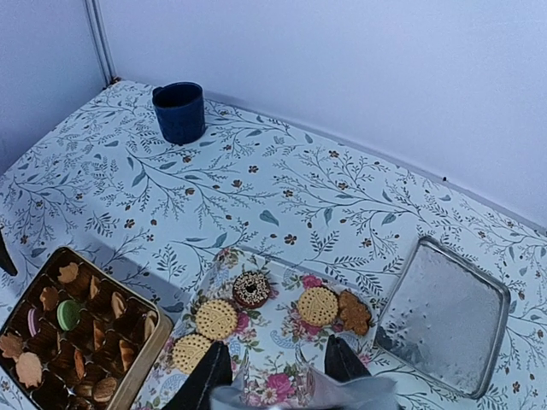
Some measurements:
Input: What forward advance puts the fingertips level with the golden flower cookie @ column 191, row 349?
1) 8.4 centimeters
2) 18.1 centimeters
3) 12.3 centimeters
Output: 3
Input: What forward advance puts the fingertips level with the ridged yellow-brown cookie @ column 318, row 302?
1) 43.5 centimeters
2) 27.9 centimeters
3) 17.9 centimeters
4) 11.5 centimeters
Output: 3
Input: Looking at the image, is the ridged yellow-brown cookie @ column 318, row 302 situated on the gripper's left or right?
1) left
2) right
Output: 2
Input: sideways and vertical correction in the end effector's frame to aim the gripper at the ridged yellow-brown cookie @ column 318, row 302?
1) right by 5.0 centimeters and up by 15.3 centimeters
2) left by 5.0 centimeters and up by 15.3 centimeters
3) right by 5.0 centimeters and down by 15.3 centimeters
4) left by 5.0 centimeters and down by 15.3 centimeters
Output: 3
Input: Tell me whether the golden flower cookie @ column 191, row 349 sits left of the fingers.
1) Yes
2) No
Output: 1
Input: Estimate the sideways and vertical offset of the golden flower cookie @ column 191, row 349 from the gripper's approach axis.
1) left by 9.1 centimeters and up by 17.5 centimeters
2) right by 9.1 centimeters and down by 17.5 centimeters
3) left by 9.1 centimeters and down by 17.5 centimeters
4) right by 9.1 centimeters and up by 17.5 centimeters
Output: 3
